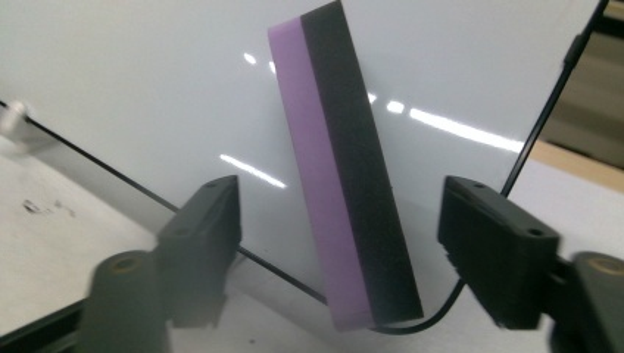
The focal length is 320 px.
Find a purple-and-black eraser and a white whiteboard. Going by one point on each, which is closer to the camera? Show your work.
Purple-and-black eraser: pixel (346, 177), depth: about 9.9 cm
White whiteboard: pixel (147, 72), depth: about 18.3 cm
Compare the depths: 9.9 < 18.3
Closer: purple-and-black eraser
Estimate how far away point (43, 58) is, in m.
0.206
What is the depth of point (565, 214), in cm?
26.6
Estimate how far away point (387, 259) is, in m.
0.094
